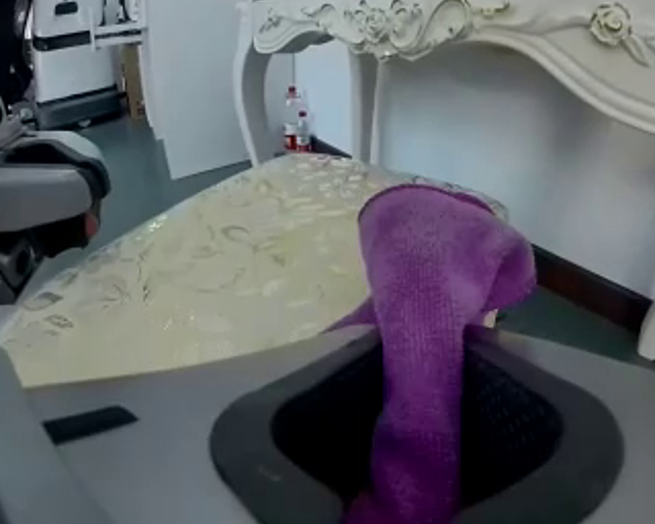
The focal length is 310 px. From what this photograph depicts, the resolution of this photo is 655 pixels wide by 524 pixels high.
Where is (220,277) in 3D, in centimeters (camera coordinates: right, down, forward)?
(-5.9, 1.0, 17.9)

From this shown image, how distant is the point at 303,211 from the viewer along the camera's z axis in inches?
8.88

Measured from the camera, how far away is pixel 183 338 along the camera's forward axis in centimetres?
14.9

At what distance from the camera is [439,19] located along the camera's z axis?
0.683 feet

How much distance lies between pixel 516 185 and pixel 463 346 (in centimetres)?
69.7

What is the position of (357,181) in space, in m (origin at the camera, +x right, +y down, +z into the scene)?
(0.024, -0.068, 0.258)

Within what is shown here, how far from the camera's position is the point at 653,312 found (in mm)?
399

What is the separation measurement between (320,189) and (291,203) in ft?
0.099

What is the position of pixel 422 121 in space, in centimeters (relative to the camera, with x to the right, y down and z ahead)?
(25.8, -39.1, 77.9)

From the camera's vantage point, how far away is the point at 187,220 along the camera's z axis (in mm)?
229

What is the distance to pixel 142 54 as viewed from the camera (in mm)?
1354

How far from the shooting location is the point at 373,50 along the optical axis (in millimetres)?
300

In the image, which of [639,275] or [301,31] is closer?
[301,31]

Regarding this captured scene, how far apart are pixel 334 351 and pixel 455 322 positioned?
37mm

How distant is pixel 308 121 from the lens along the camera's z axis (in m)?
1.293

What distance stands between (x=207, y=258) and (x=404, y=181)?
16.4 centimetres

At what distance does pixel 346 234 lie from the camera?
20.1 centimetres

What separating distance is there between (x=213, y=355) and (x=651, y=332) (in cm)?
72.9

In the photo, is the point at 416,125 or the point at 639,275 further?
the point at 416,125

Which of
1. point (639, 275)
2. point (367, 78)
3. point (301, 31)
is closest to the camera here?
point (301, 31)

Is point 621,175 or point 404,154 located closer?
point 621,175

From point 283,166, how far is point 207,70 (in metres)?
1.101

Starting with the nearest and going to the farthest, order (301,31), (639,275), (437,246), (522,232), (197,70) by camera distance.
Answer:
(437,246) < (301,31) < (639,275) < (522,232) < (197,70)
